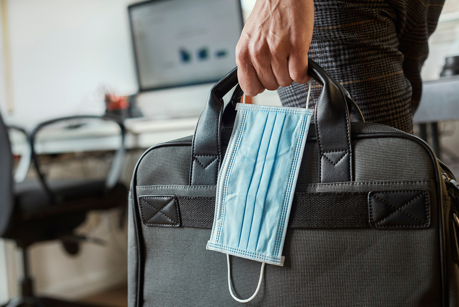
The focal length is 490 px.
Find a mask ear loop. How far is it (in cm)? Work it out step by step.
Position in the image: (257, 286)
Opposite edges: (226, 260), (257, 292)
Apparent size = √((257 - 226)² + (292 - 260)²) = 45 px
Real size ≈ 5.2 cm
Depth = focal length × real size / apparent size = 490 × 5.2 / 45 = 56.6 cm
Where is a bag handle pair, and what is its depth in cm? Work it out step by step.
Position in the image: (324, 131)
Opposite edges: (193, 139), (361, 116)
Apparent size = √((361 - 193)² + (139 - 116)²) = 170 px
Real size ≈ 19.2 cm
Depth = focal length × real size / apparent size = 490 × 19.2 / 170 = 55.3 cm
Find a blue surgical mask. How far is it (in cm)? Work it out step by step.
Position in the image: (258, 183)
Opposite edges: (234, 297), (275, 107)
Apparent size = √((275 - 234)² + (297 - 107)²) = 194 px
Real size ≈ 23.1 cm
Depth = focal length × real size / apparent size = 490 × 23.1 / 194 = 58.3 cm
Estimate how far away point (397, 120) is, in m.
0.664
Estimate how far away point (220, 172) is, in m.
0.598
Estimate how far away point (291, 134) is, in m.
0.584
